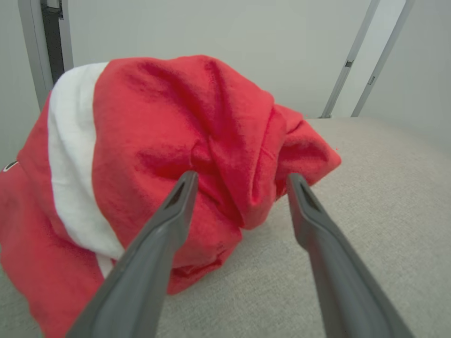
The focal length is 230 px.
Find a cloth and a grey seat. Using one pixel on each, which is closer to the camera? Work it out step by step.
Cloth: at (148, 119), depth ≈ 12.2 cm
Grey seat: at (434, 221), depth ≈ 30.4 cm
Compare the depths: 12.2 < 30.4
Closer: cloth
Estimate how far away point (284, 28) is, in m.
0.726
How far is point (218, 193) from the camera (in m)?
0.139
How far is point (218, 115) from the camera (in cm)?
13.1
